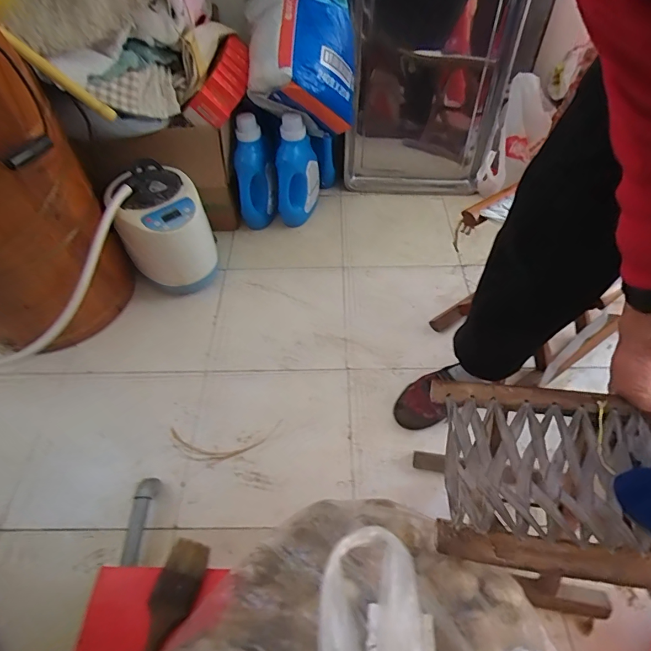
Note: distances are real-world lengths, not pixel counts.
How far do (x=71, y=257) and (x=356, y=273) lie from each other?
2.013 ft

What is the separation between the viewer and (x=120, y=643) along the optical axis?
42.1cm

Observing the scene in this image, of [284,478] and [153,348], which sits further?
[153,348]

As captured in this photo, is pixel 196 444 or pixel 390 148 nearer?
pixel 196 444

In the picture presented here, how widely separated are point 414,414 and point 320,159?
72.7cm

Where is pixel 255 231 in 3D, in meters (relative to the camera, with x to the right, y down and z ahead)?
(-0.192, -0.258, 1.107)

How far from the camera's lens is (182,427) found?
77.7 centimetres

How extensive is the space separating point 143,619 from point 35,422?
49.3cm

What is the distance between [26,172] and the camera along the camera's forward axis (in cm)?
57.2

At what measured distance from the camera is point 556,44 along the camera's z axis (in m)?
1.008

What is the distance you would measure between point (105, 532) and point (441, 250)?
93.1cm

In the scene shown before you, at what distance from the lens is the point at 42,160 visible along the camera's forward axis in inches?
23.73

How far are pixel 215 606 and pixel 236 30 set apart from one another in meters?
1.048

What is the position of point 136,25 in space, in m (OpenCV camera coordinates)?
(-0.322, -0.511, 0.687)

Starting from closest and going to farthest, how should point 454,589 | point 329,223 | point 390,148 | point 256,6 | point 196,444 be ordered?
point 454,589, point 196,444, point 256,6, point 329,223, point 390,148

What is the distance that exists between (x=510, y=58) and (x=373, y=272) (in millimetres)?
593

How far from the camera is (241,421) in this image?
77.9cm

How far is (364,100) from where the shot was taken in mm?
1089

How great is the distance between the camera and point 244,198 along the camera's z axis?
3.391 ft

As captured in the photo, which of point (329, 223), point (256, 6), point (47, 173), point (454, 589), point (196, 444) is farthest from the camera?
point (329, 223)

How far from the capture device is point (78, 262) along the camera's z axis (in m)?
0.769

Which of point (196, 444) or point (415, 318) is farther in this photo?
point (415, 318)

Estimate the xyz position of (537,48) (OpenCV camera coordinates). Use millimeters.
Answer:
(516, -673, 981)
